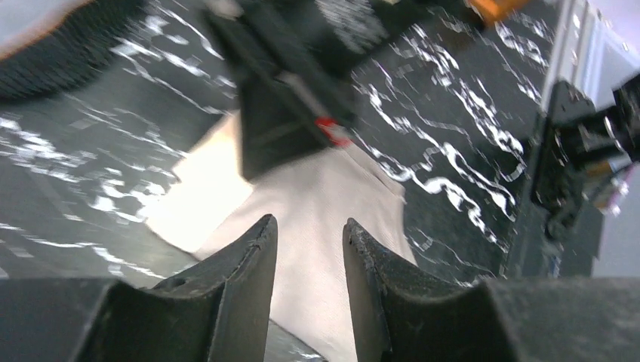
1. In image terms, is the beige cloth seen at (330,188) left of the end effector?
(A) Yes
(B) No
(B) No
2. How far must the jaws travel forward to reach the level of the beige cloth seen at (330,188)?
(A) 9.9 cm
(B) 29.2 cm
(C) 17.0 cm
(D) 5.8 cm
(A) 9.9 cm
